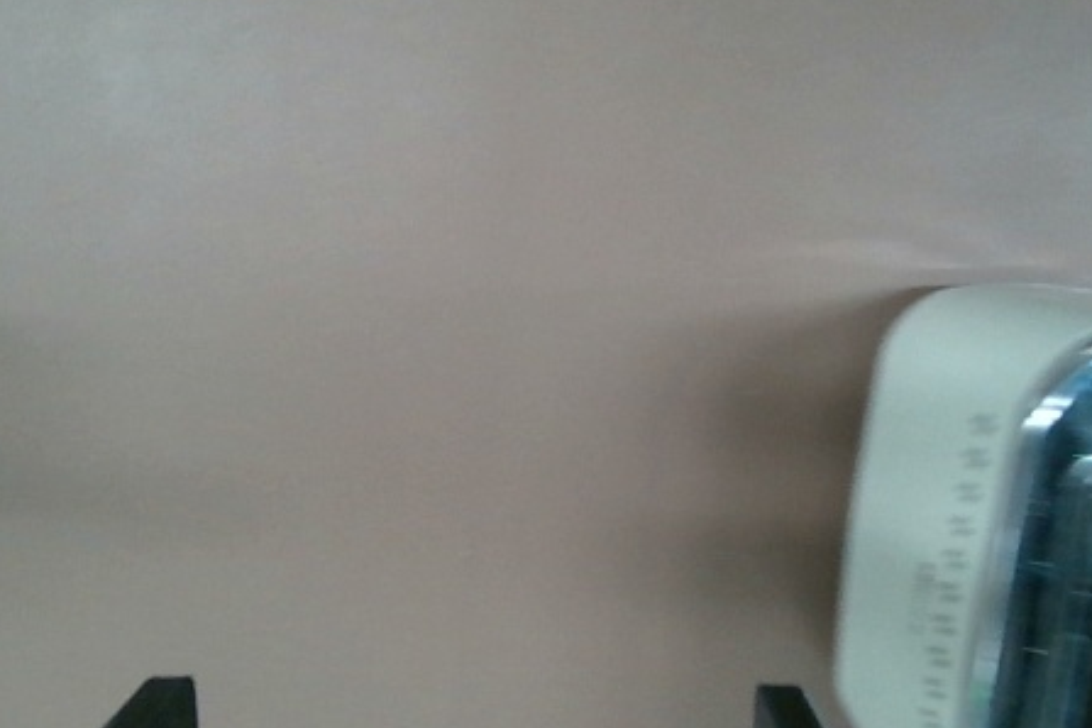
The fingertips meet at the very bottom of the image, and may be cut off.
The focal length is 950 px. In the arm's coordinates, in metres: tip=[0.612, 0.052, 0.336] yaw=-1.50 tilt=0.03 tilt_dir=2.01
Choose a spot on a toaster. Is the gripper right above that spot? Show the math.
Toaster: pixel (1078, 602)
Where the gripper would land: (540, 391)
Gap right in the image: about 0.188 m
Gap up in the image: about -0.045 m
Image right, in the arm's axes = (cos(yaw), sin(yaw)) = (cos(-1.50), sin(-1.50)) = (0.071, -0.997)
Image up, in the arm's axes = (-sin(yaw), cos(yaw)) = (0.997, 0.071)
Move = gap right * image right + gap up * image up = 0.188 * (0.071, -0.997) + (-0.045) * (0.997, 0.071) = (-0.032, -0.191) m
Target = tip + move = (0.612, 0.052) + (-0.032, -0.191) = (0.580, -0.139) m
Distance to move = sqrt((-0.032)^2 + (-0.191)^2) = 0.194 m
Lined up (within 0.02 m)? 0.194 >= 0.02, so no
